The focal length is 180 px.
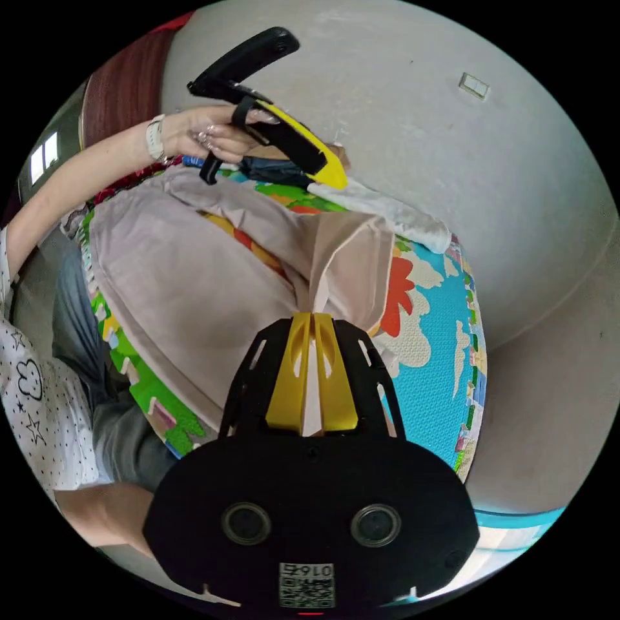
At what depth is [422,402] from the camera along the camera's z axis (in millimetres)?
296

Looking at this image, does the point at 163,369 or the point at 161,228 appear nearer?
the point at 163,369

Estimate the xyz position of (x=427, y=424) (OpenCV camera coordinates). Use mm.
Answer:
(225, 213, 272)

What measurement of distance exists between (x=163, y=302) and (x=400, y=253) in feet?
2.265

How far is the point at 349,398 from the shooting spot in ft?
0.218

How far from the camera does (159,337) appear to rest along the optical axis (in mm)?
268

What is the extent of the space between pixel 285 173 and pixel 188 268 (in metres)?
0.665

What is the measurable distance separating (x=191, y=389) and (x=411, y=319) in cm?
47.7

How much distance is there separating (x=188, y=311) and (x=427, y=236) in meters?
0.794

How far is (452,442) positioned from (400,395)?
17.7 cm

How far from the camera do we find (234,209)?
49.1 centimetres

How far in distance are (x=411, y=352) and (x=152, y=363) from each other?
0.508 meters

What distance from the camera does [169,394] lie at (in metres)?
0.233

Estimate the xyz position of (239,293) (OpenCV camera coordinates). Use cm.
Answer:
(-14.3, -4.2, 34.7)

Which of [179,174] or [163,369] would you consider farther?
[179,174]

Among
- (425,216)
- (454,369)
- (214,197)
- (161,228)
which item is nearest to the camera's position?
(454,369)

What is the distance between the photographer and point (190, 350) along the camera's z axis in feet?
0.890

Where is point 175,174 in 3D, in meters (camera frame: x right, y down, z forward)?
(-0.752, -0.779, 0.655)

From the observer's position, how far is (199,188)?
1.927ft

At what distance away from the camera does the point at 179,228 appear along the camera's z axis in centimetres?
42.3

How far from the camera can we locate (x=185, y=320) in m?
0.297

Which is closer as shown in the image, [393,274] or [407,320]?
[407,320]

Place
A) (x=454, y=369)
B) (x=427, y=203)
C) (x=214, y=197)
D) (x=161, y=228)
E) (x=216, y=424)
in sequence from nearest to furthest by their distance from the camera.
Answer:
1. (x=216, y=424)
2. (x=454, y=369)
3. (x=161, y=228)
4. (x=214, y=197)
5. (x=427, y=203)
